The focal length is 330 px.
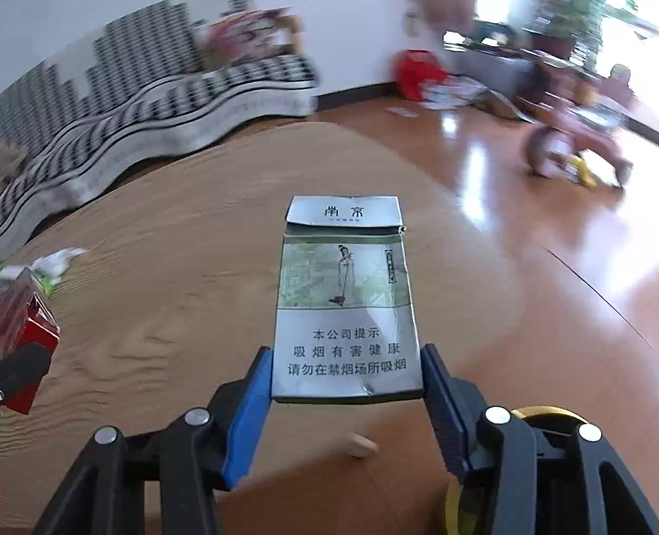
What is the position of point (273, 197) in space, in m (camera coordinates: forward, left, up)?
(0.375, 0.066, 0.082)

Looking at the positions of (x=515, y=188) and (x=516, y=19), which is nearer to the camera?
(x=515, y=188)

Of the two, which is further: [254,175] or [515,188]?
[515,188]

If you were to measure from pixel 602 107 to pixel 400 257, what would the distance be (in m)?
1.736

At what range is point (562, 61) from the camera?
2.493 ft

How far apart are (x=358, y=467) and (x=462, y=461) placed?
0.487 m

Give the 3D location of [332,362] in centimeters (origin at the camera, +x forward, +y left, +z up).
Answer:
(11.3, -0.1, -3.4)

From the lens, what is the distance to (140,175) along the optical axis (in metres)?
0.904

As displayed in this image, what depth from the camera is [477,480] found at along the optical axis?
0.058m

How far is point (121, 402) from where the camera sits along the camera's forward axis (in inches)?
8.11

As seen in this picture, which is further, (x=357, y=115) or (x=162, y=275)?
(x=357, y=115)

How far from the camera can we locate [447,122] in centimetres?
159.1

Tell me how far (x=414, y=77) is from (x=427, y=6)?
571 mm

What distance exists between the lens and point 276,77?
3.111ft

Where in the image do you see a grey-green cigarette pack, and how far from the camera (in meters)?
(346, 299), 0.127 meters

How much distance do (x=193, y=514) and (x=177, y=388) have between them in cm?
19.6

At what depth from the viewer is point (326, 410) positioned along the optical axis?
0.632 feet

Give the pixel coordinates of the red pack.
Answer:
(23, 326)

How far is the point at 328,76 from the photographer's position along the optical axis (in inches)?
68.95
